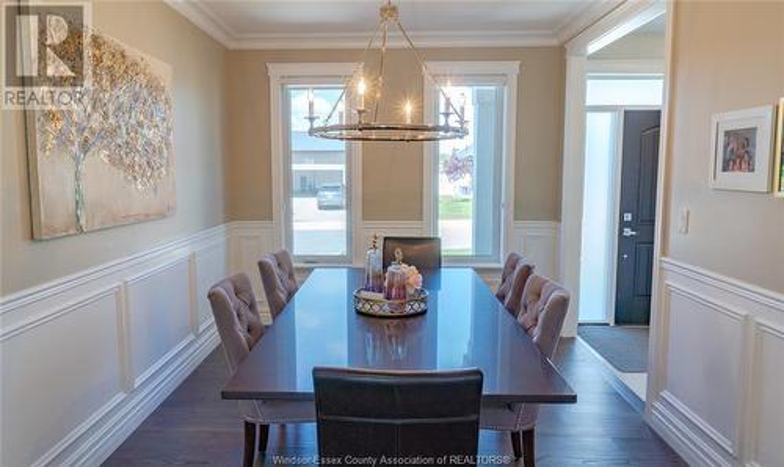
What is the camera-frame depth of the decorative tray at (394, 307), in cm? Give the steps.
Edge pixels: (353, 303), (427, 303)
Real span across the view ≈ 34.5 cm
Span in the image = 427 - 353 = 74 px
Focal length ≈ 520 px
Depth = focal length * real span / span in the image = 520 * 34.5 / 74 = 242.4 cm
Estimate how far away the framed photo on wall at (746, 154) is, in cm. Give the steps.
Edge pixels: (744, 108), (744, 192)
Real span across the view ≈ 35.2 cm
Span in the image = 192 - 108 = 84 px
Depth = focal length * real span / span in the image = 520 * 35.2 / 84 = 217.9 cm
